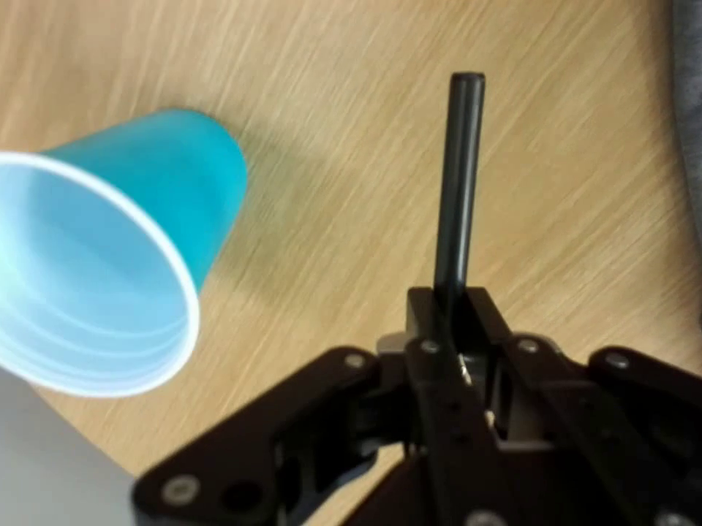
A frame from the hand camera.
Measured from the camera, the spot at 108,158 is 17.2 cm away.
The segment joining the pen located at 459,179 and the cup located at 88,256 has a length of 16.2 cm.
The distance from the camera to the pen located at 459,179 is 14.8 cm.
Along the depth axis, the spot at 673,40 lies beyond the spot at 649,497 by 14.1 cm.
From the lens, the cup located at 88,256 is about 22.6 cm away.
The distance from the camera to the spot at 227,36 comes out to 23.7 cm.
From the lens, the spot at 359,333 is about 31.2 cm away.
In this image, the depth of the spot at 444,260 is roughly 15.8 cm.
